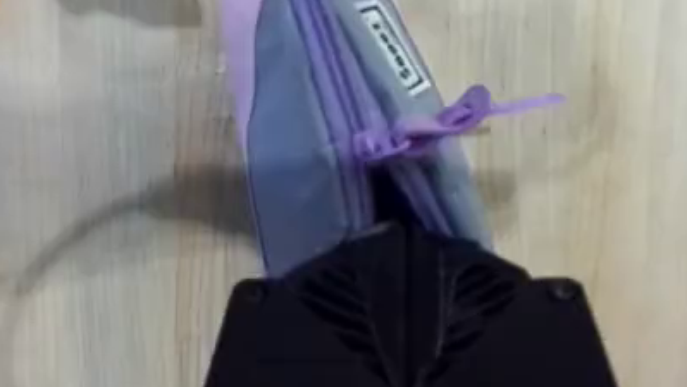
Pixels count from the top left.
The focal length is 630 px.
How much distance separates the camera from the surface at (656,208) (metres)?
0.305 metres

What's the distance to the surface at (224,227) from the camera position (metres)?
0.286 metres

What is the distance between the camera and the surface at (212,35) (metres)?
0.280 metres

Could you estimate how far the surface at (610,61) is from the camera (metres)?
0.298 metres

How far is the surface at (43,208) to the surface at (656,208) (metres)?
0.285 metres

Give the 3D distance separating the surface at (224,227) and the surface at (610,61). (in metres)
0.200 metres

